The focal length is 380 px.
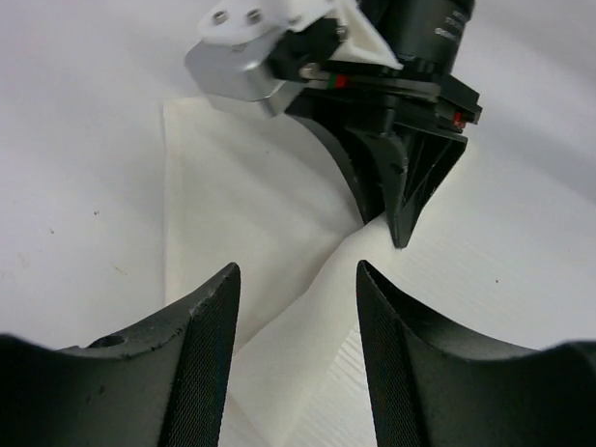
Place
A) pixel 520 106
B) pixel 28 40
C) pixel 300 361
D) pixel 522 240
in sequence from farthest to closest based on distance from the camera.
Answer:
1. pixel 520 106
2. pixel 28 40
3. pixel 522 240
4. pixel 300 361

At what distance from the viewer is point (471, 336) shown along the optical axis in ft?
0.264

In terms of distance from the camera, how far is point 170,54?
324 mm

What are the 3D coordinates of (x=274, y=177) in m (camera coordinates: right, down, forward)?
(-0.018, -0.035, 0.287)

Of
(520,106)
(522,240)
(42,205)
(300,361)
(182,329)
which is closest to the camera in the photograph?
(182,329)

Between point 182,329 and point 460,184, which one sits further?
point 460,184

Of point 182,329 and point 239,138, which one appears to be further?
point 239,138

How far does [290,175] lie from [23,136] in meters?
0.199

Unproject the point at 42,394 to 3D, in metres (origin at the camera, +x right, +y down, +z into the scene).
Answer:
(-0.028, 0.019, 0.042)

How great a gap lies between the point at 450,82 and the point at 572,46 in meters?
0.326

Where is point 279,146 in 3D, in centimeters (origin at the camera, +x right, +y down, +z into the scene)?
(-1.4, -6.1, 29.8)

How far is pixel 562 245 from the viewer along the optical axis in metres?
0.295

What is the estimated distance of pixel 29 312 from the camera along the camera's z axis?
0.752ft

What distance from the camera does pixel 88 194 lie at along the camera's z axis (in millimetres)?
264

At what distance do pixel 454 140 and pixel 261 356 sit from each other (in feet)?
0.577

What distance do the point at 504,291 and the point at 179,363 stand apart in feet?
0.866

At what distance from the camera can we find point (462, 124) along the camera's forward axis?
21.9cm

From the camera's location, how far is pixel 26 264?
0.240 m

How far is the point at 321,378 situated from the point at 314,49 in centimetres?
18.7

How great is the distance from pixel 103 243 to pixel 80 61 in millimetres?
168

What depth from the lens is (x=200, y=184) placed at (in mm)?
277

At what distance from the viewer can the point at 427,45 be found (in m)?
0.176

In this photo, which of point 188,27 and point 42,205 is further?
point 188,27
